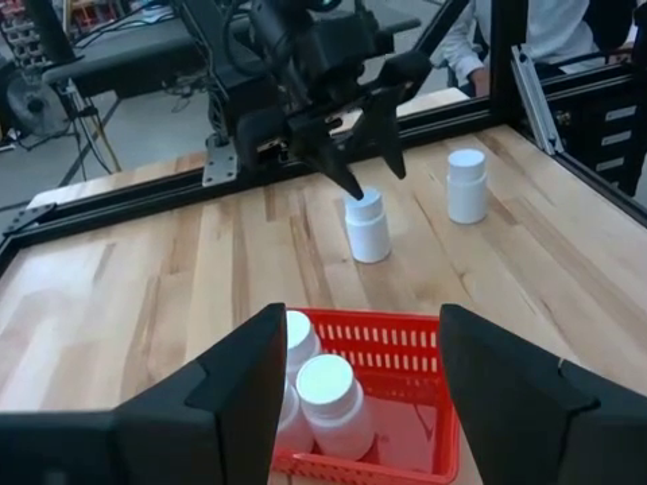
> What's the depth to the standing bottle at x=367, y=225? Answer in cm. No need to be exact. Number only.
48
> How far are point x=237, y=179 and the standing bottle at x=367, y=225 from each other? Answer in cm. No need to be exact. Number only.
29
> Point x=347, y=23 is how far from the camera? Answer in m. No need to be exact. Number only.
0.36
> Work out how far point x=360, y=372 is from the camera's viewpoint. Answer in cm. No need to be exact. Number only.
37
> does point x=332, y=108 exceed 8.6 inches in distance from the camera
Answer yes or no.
Yes
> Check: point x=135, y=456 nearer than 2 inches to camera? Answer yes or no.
Yes
